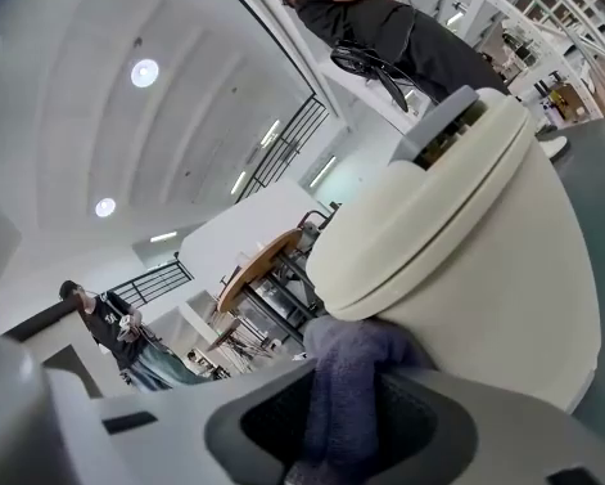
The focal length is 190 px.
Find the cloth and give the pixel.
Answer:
(344,393)

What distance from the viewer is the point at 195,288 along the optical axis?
5.266 metres

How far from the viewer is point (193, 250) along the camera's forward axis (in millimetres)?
5125

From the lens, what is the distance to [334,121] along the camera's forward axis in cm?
451.2

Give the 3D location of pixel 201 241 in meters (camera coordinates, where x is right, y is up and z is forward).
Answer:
(-2.636, 0.069, 4.916)

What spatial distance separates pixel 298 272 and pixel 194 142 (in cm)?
606.2

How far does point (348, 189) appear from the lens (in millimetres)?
5789

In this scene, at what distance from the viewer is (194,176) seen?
651.5cm

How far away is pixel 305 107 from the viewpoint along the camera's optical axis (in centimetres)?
486.7

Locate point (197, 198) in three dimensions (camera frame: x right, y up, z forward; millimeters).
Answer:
(-4154, 1745, 7401)

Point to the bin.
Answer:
[479,264]

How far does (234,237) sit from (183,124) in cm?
362.3

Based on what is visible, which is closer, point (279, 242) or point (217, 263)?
point (279, 242)

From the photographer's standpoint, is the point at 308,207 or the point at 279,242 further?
the point at 308,207

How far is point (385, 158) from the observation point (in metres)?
5.142

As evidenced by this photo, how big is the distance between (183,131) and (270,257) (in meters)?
5.648

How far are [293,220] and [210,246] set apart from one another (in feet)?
7.938

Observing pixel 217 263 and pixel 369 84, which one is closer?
pixel 369 84

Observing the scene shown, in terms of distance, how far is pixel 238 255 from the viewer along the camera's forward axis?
414.6 cm
